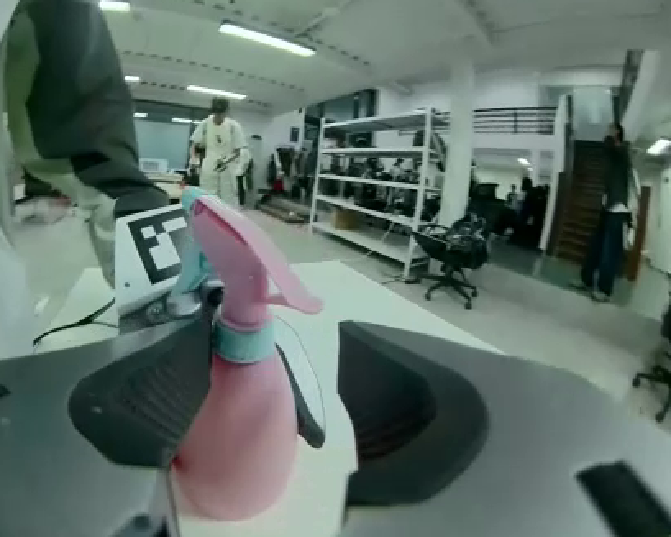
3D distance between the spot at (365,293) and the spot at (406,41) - 3.17 m
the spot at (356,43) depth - 2.28 m
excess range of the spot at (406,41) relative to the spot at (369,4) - 0.63 m
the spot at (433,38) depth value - 2.05 m
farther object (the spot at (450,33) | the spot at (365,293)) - The spot at (450,33)
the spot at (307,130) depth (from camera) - 4.62 m
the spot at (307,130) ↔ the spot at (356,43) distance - 2.52 m
